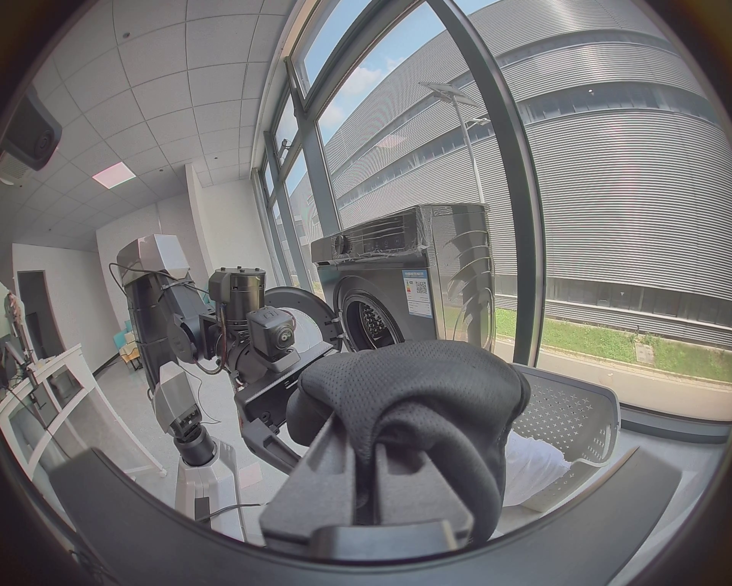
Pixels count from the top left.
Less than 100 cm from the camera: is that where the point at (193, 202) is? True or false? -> False
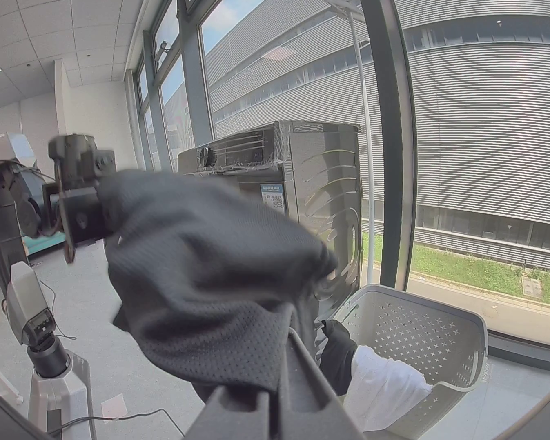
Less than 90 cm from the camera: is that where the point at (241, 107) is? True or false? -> False
